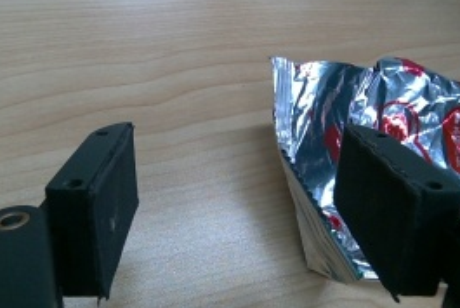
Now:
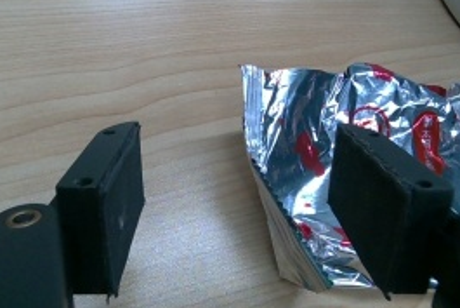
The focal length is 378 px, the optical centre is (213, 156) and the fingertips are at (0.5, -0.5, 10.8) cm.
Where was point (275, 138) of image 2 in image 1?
[304, 130]
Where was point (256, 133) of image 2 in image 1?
[285, 124]
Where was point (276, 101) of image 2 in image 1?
[306, 94]
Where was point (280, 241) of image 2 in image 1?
[309, 231]
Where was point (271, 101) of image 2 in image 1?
[301, 94]
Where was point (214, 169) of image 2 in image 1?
[242, 160]
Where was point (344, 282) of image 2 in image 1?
[373, 276]
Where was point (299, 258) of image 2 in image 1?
[329, 249]
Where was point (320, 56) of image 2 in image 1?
[347, 52]
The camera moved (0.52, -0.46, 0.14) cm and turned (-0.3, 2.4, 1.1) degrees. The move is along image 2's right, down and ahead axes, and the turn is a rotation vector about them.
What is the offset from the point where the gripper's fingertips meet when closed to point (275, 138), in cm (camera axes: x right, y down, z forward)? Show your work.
Same point in image 1: (304, 130)
Lens distortion: small
Without the rotation = (304, 130) rotated by (0.3, -2.4, -1.1) degrees = (287, 127)
Parallax in x = 287 − 275 = 12 px
Pixels from centre = 287 − 213 = 74 px
Depth = (focal length × move right − pixels from centre × move ahead) ÷ parallax = (378 × 0.52 − 74 × 0.14) ÷ 12 = (196.56 − 10.36) ÷ 12 = 186.2 ÷ 12 = 15.5 cm
Right of the camera = (x − centre x) × depth ÷ focal length = (275 − 213) × 15.5 ÷ 378 = 2.5 cm
Down from the camera = (y − centre y) × depth ÷ focal length = (138 − 156) × 15.5 ÷ 378 = -0.7 cm
Offset = (right, down, depth) − fingertips = (2.5, -0.7, 15.5) − (0.5, -0.5, 10.8) = (2.0, -0.2, 4.7) cm
If I closed now, would that point be between the fingertips? no
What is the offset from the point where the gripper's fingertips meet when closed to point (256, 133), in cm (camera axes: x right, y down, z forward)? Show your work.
Same point in image 1: (285, 124)
Lens distortion: small, but the shift is too small to rely on once the turn is undone
Depth by eye ≈ 14.4 cm
Right of the camera = (x − centre x) × depth ÷ focal length = (256 − 213) × 14.4 ÷ 378 = 1.6 cm
Down from the camera = (y − centre y) × depth ÷ focal length = (133 − 156) × 14.4 ÷ 378 = -0.9 cm
Offset = (right, down, depth) − fingertips = (1.6, -0.9, 14.4) − (0.5, -0.5, 10.8) = (1.1, -0.4, 3.6) cm
If I closed now, would that point be between the fingertips? no
